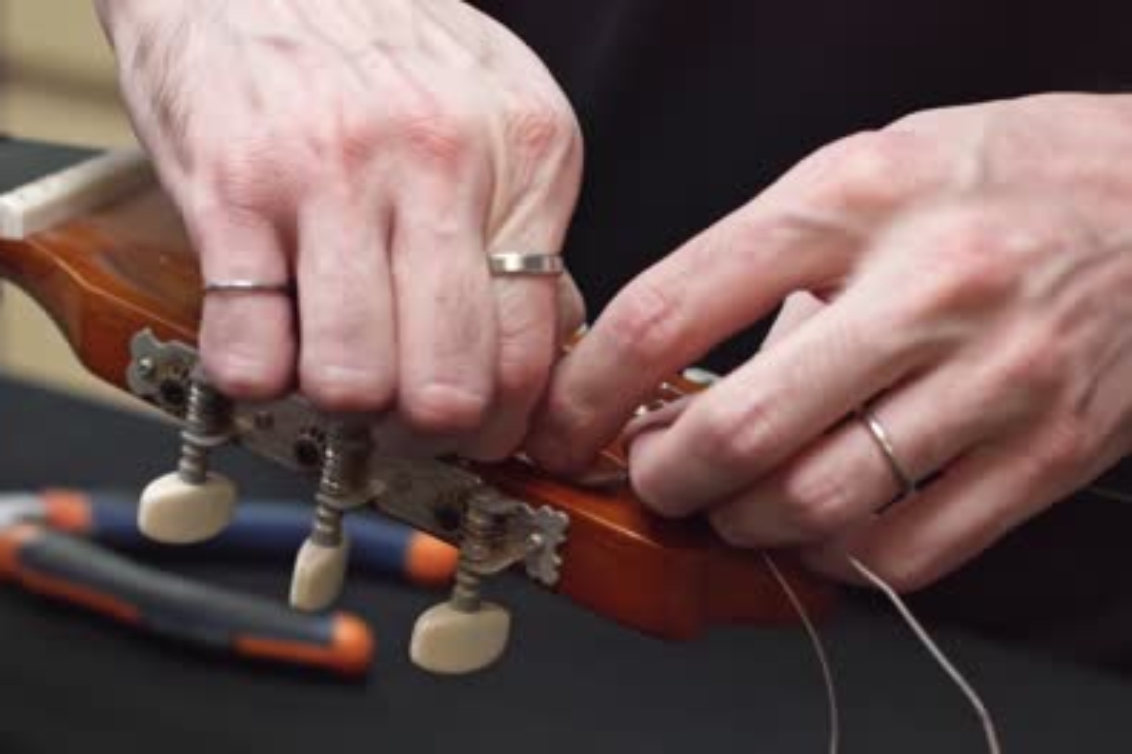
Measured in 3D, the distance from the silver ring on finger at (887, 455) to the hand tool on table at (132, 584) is 29cm.
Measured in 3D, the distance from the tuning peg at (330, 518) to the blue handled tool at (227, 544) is 22cm.
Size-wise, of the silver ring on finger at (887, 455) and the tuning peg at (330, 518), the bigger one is the tuning peg.
